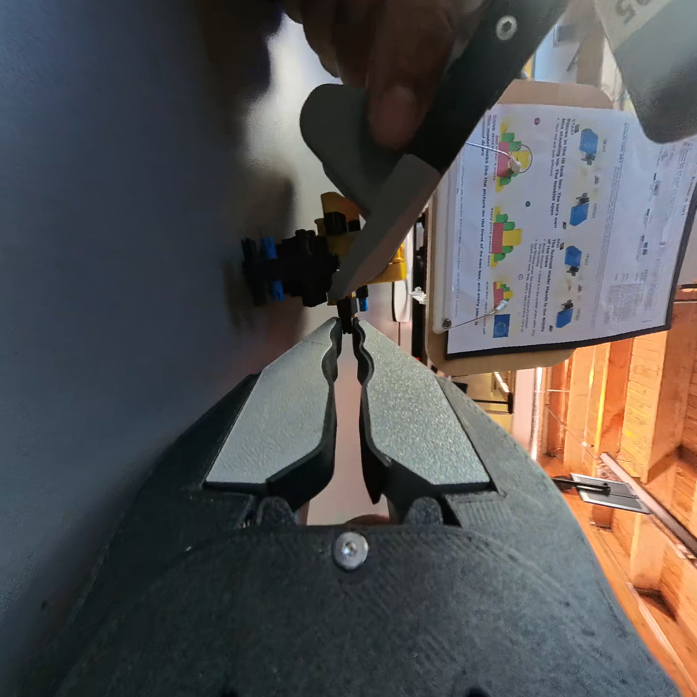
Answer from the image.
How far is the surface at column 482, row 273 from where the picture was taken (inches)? 14 in
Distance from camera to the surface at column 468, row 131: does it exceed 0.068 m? Yes
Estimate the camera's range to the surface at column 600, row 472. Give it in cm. 457 cm
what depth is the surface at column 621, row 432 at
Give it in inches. 174 in
